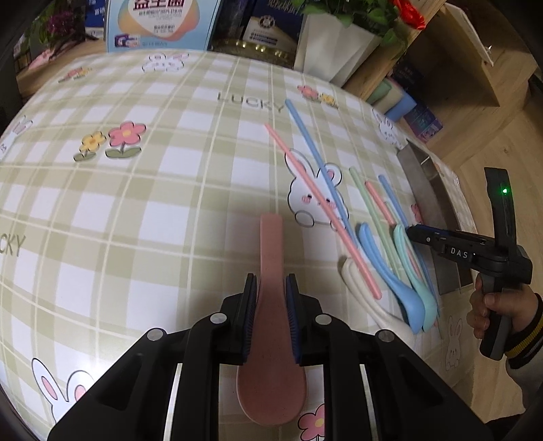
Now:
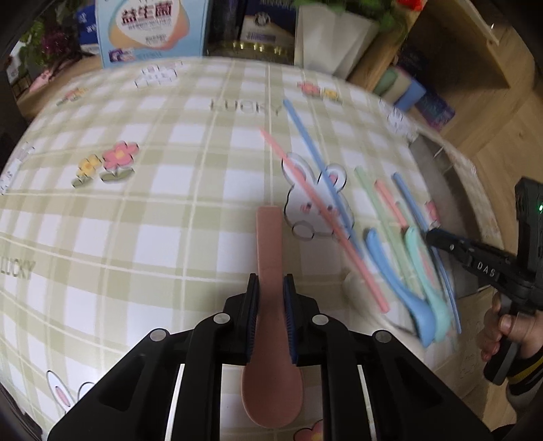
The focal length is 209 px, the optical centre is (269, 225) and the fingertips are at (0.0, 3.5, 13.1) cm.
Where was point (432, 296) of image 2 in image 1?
[419, 288]
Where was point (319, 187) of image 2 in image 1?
[318, 181]
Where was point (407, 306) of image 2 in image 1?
[397, 295]
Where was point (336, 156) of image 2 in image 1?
[332, 156]
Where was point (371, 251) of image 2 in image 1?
[363, 243]
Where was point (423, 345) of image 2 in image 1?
[412, 332]
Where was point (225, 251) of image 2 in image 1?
[232, 232]
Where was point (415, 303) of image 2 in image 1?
[404, 293]
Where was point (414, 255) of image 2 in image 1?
[401, 249]
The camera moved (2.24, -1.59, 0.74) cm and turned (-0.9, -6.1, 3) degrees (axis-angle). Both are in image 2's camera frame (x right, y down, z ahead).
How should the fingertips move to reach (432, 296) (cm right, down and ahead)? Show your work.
Same point in image 1: (419, 288)
Lens distortion: too large to triangulate
Depth by eye ≈ 16.9 cm
Right of the camera ≈ 17.9 cm
Down from the camera ≈ 7.8 cm
Offset = (right, down, depth) - fingertips = (17.9, 7.8, 16.9) - (0.0, 3.5, 13.1) = (17.9, 4.3, 3.8) cm
Between the fingers? no
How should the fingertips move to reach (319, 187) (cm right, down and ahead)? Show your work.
Same point in image 1: (318, 181)
Lens distortion: small
Without the rotation = (318, 181) rotated by (0.9, 6.1, -3) degrees = (340, 173)
Disparity in x = 340 - 319 = 21 px
Pixels from centre = 340 - 269 = 71 px
Depth = (focal length × move right - pixels from centre × move ahead) / disparity = (209 × 2.24 - 71 × 0.74) / 21 = (468.16 - 52.54) / 21 = 415.62 / 21 = 19.8 cm
Right of the camera = (x - centre x) × depth / focal length = (319 - 269) × 19.8 / 209 = 4.7 cm
Down from the camera = (y - centre y) × depth / focal length = (187 - 225) × 19.8 / 209 = -3.6 cm
Offset = (right, down, depth) - fingertips = (4.7, -3.6, 19.8) - (0.0, 3.5, 13.1) = (4.7, -7.1, 6.7) cm
Between the fingers? no
